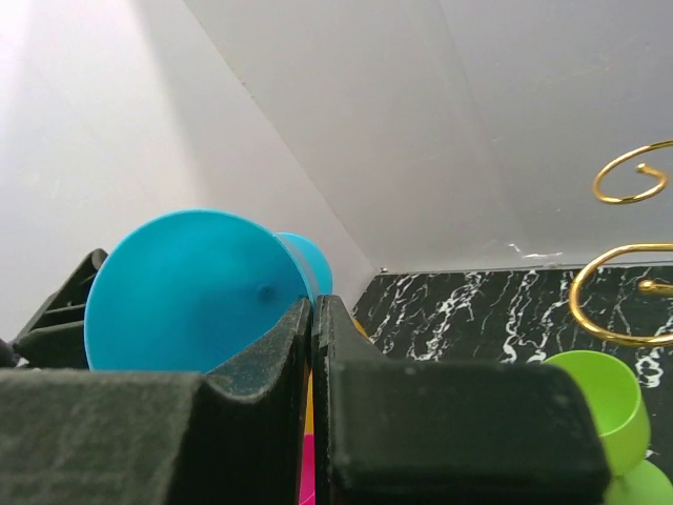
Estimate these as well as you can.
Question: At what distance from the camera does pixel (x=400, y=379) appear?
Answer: 3.4 cm

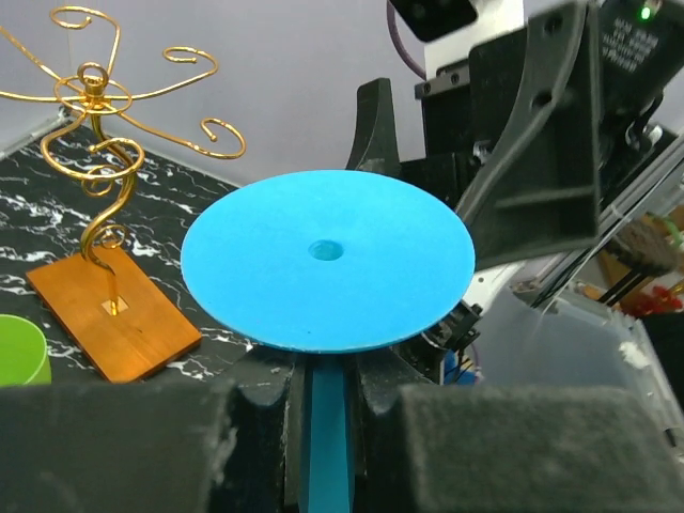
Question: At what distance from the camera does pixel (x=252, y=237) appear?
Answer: 10.9 cm

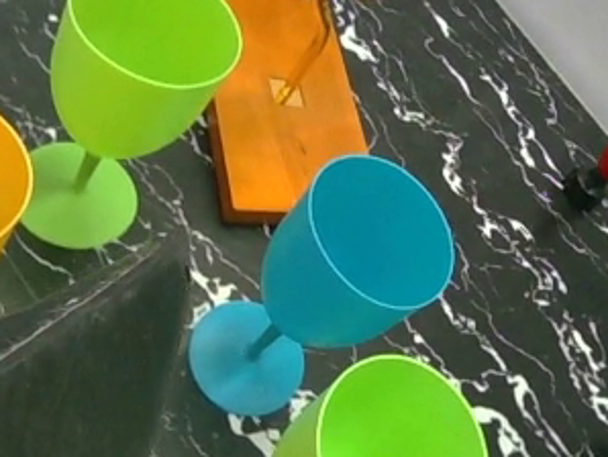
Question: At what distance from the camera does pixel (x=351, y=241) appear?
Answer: 44.2 cm

